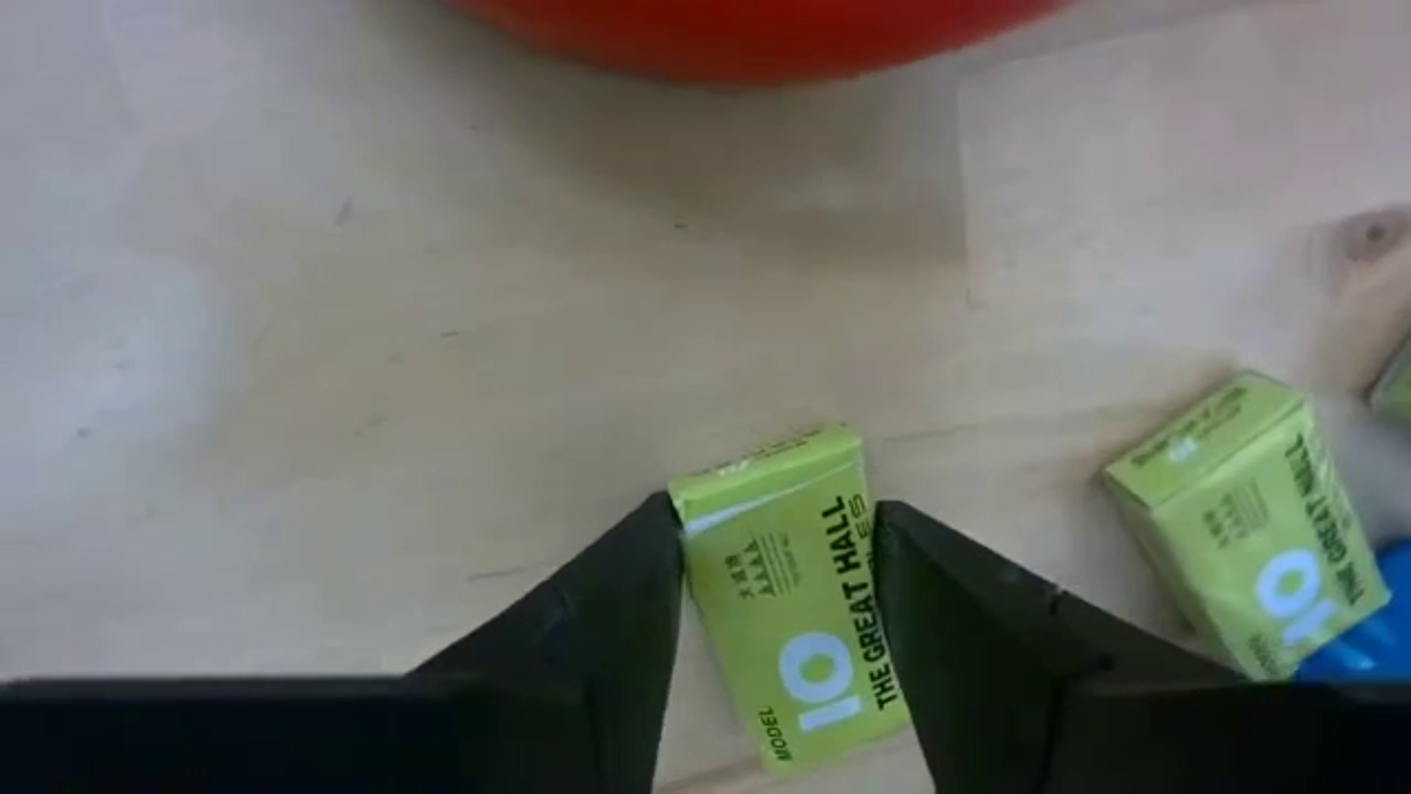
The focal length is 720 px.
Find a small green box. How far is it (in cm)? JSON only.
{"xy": [1231, 497], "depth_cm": 11.9}
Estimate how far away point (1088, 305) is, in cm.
12.1
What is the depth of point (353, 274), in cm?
9.6
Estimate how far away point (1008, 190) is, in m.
0.11
